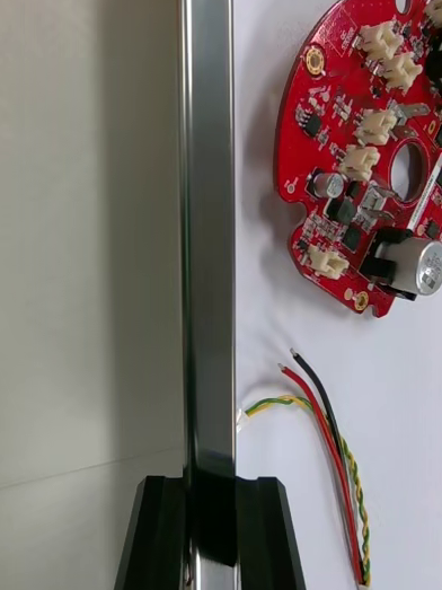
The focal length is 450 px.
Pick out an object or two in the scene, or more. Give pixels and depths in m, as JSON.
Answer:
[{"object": "circuit board", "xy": [376, 138], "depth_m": 0.155}]

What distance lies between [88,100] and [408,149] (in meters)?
0.13

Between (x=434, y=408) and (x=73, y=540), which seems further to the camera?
(x=434, y=408)

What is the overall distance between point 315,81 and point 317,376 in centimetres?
11.5

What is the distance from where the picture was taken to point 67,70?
12.1cm

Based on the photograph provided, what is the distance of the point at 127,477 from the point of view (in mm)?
151

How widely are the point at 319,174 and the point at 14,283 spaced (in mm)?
104

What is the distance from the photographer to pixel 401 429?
22.7cm

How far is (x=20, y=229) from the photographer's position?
0.404ft

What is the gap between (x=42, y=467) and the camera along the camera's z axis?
0.453 feet

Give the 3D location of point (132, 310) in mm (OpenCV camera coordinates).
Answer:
(-28, 5, 141)

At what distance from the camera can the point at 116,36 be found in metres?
0.12

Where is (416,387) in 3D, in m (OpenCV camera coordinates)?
(0.098, 0.046, 0.227)

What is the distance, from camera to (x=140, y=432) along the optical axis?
150 millimetres

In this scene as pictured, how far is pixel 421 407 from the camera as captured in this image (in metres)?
0.23

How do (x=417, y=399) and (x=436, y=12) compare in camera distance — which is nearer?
(x=436, y=12)

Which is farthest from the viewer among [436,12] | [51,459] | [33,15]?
[436,12]
